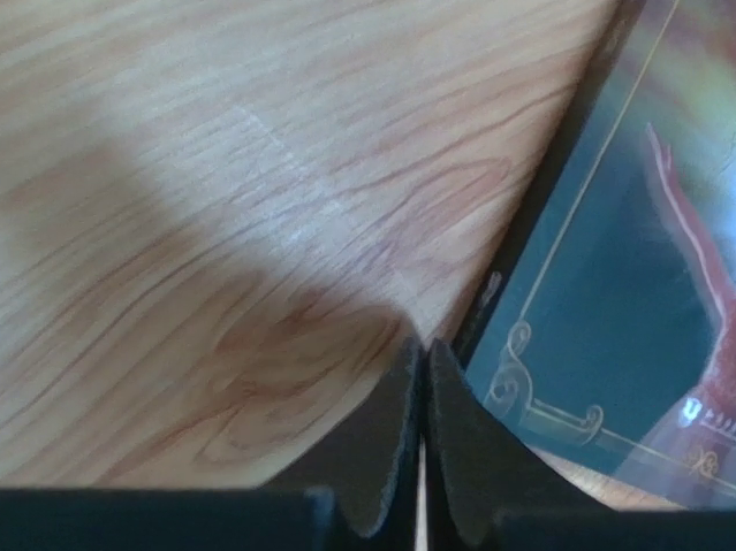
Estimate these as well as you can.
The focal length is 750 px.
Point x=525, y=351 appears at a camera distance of 5.9 in.
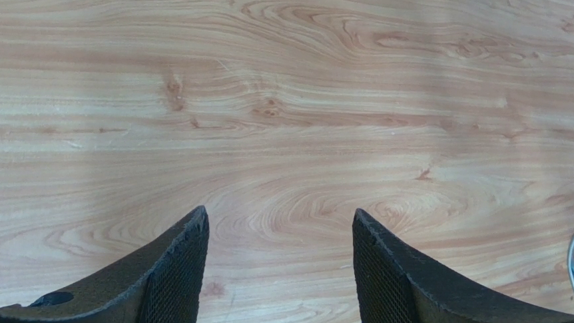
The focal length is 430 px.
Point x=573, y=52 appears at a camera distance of 26.0 in.
